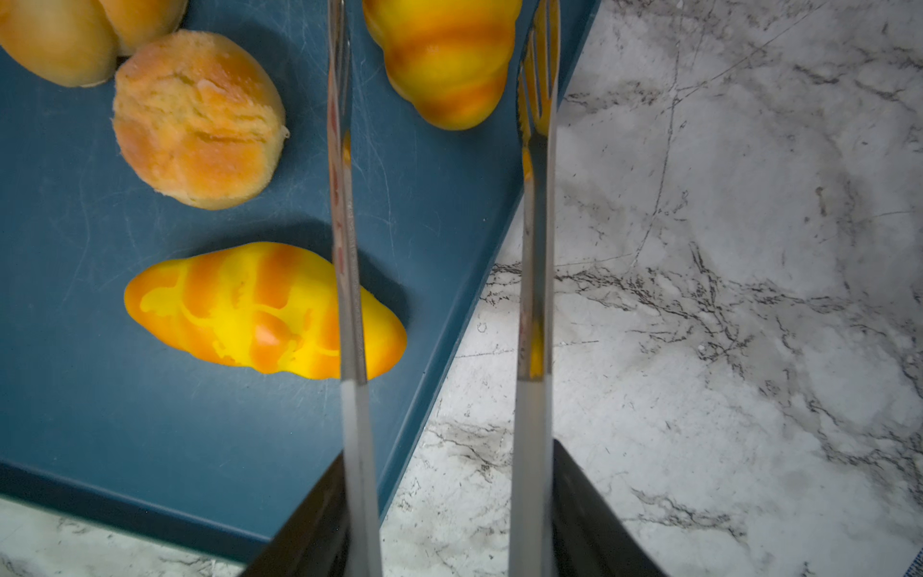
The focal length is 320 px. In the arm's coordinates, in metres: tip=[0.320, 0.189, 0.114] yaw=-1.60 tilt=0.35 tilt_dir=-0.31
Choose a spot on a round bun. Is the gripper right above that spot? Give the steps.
Round bun: pixel (200, 119)
Going straight down, the gripper lands at: (435, 350)
Error right in the picture ≈ -0.095 m
Error up in the picture ≈ 0.105 m
Picture right, in the arm's axes = (cos(yaw), sin(yaw)) = (cos(-1.60), sin(-1.60)) = (-0.029, -1.000)
Picture up, in the arm's axes = (-sin(yaw), cos(yaw)) = (1.000, -0.029)
Move = error right * picture right + error up * picture up = -0.095 * (-0.029, -1.000) + 0.105 * (1.000, -0.029) = (0.108, 0.092) m
Target = tip + move = (0.320, 0.189) + (0.108, 0.092) = (0.428, 0.281) m
Length of the move = sqrt(0.108^2 + 0.092^2) = 0.142 m
Lined up (within 0.02 m)? 0.142 >= 0.02, so no
